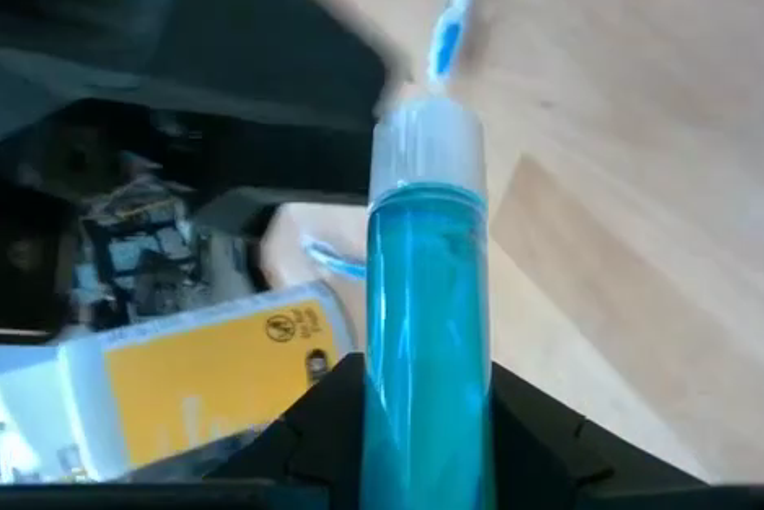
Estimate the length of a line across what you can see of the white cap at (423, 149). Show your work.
Physical size ≈ 2.0 cm
Edges: (373, 151), (480, 147)
Size in the image = √((480 - 373)² + (151 - 147)²) = 107 px
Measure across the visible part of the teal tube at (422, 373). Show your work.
Physical size ≈ 1.8 cm
Edges: (367, 373), (489, 373)
Size in the image = 489 - 367 = 122 px
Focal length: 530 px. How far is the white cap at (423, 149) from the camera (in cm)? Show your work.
Depth = focal length × physical size / size in the image = 530 × 2.0 / 107 = 9.9 cm
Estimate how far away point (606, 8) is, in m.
0.186
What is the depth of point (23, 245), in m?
0.137
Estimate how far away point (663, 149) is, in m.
0.180
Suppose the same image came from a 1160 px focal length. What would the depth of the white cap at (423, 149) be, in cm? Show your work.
Depth = focal length × physical size / size in the image = 1160 × 2.0 / 107 = 21.7 cm
